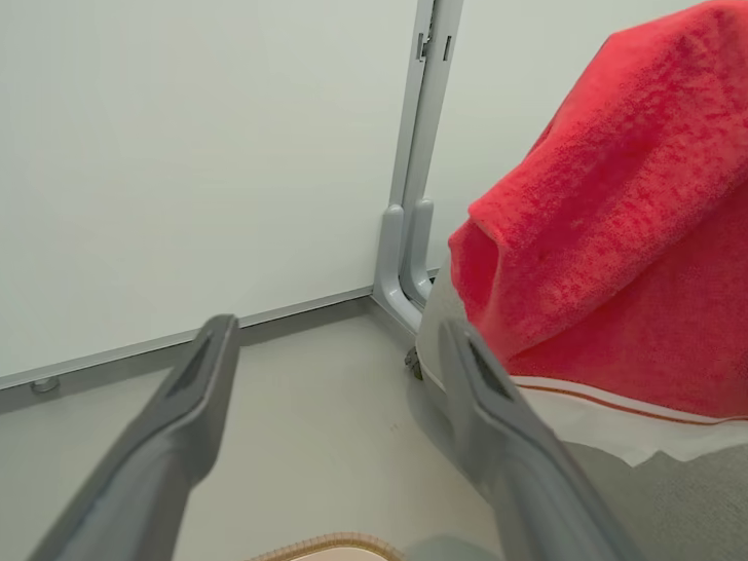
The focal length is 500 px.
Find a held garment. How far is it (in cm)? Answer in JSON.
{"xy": [673, 228], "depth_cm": 19.7}
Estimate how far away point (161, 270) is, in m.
0.697
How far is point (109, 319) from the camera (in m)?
0.695
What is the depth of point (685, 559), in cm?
42.3
